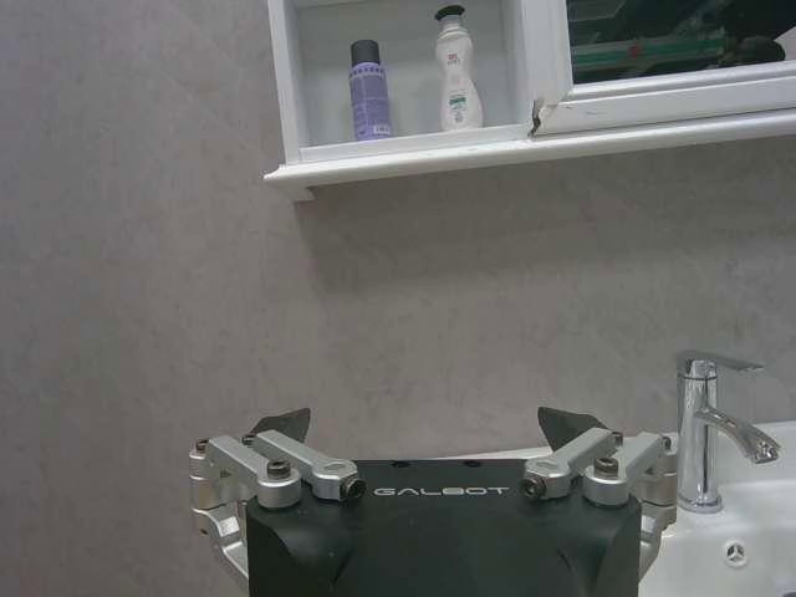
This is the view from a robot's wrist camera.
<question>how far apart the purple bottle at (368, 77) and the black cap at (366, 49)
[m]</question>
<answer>about 0.030 meters</answer>
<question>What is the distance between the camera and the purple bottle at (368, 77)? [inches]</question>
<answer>about 22.1 inches</answer>
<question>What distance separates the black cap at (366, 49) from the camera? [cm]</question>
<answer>about 55.0 centimeters</answer>
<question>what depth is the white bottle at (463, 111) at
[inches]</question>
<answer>about 22.1 inches</answer>
